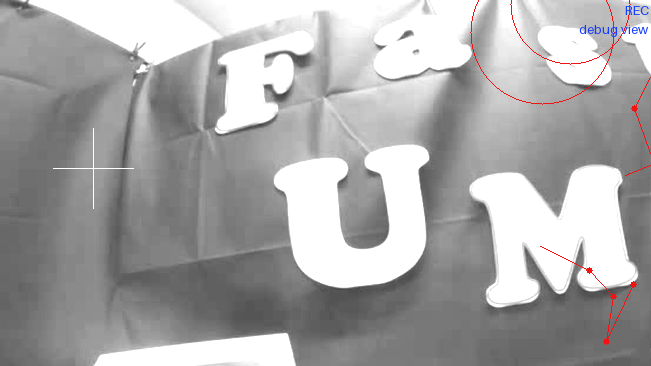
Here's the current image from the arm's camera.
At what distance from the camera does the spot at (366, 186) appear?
85.2 centimetres.
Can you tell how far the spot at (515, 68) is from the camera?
84.1 centimetres.
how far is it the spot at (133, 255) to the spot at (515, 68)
114.8 centimetres.
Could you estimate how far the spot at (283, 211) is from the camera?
88.2 centimetres.
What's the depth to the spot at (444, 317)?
70.2 centimetres.
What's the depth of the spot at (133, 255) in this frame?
95.0 centimetres.
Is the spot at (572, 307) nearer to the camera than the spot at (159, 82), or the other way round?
The spot at (572, 307).
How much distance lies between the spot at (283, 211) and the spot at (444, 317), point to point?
45.7 centimetres.
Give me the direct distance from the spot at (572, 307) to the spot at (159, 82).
140.8 centimetres.
